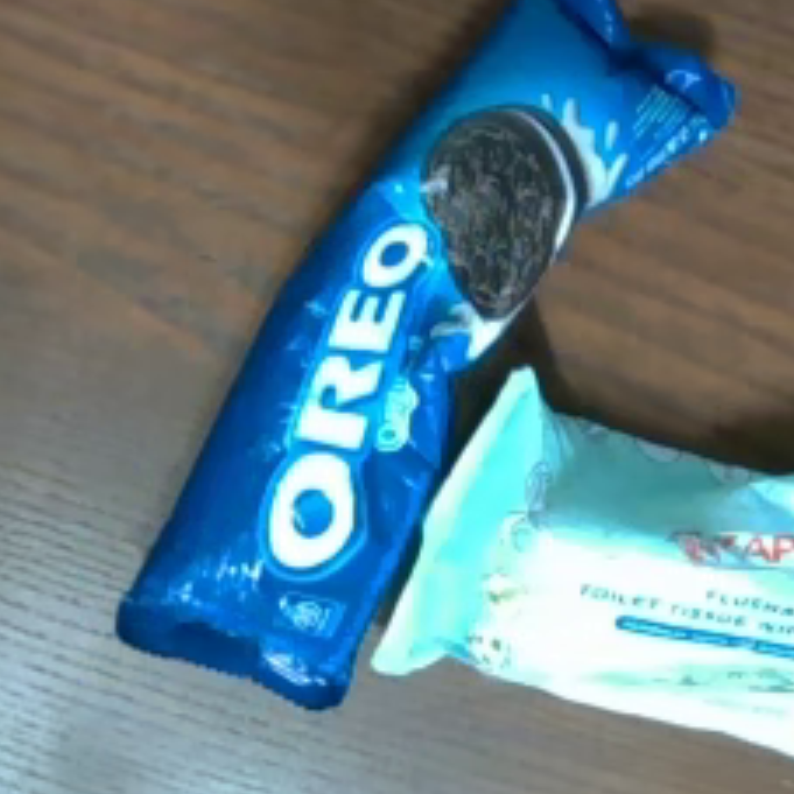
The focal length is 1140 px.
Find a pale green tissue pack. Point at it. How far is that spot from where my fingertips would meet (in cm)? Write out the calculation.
Where the fingertips would meet: pixel (301, 769), depth ≈ 9.5 cm
Pale green tissue pack: pixel (662, 585), depth ≈ 26.1 cm
Ahead = object depth − fingertip depth = 26.1 − 9.5 = 16.6 cm
Right of the fingertips ≈ 8.2 cm
Down from the fingertips ≈ 1.7 cm
Straight-line distance = √(ahead² + right² + down²) = √(16.6² + 8.2² + 1.7²) = 18.6 cm
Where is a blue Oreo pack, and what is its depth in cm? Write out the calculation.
Pixel: (575, 103)
Edges: (199, 664), (625, 23)
Span in the image = √((625 − 199)² + (664 − 23)²) = 770 px
Actual span ≈ 18.8 cm
Depth = focal length × actual span / span in the image = 1140 × 18.8 / 770 = 27.8 cm
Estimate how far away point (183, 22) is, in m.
0.288
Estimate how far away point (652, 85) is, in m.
0.267
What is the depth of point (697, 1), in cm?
29.0
